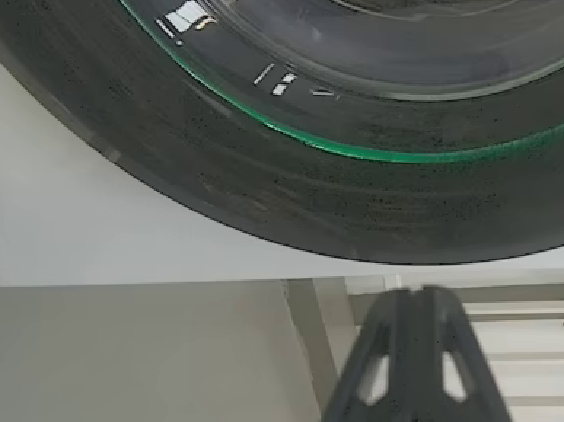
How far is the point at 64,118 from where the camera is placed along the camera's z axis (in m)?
0.42

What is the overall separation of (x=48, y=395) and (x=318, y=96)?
0.57 metres

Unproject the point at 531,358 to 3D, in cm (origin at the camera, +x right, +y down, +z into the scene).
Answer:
(64.4, 38.7, 174.4)

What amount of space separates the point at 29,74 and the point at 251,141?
4.73 inches

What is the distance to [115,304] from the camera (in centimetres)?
99.1

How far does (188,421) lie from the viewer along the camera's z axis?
115.8 cm

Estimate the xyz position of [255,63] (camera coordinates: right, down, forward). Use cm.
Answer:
(-1.3, -8.3, 41.3)

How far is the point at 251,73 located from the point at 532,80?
0.16m

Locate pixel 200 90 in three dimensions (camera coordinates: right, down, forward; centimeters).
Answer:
(-4.2, -6.5, 40.3)

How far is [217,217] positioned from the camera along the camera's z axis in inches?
17.22

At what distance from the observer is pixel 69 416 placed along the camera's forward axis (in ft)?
2.85

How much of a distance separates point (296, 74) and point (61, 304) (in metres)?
0.56

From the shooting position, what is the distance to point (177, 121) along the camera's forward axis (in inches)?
16.13

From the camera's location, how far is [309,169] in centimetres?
41.7

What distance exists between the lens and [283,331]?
1.66 m

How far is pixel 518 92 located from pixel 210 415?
0.98m

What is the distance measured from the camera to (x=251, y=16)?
426mm

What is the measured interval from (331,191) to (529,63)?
13.6cm
